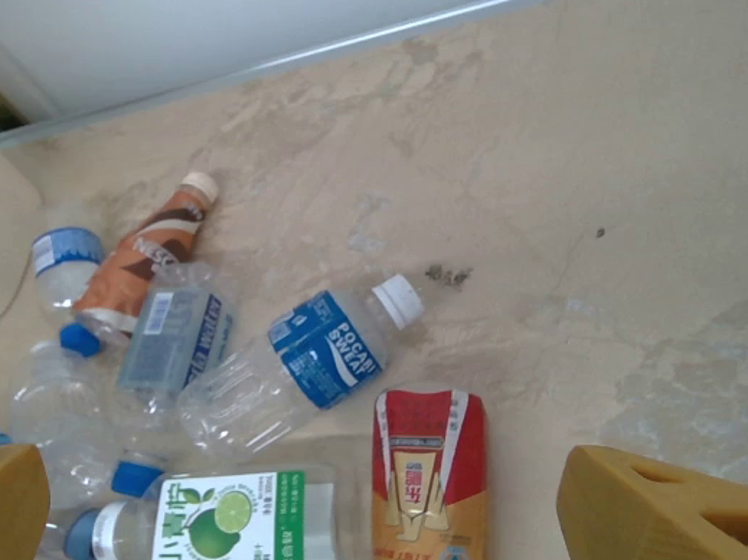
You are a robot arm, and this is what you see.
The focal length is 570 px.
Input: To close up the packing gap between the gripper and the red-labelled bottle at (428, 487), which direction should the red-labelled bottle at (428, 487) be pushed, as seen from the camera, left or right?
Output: left
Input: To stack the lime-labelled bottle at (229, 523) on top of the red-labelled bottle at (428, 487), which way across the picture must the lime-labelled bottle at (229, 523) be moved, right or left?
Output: right
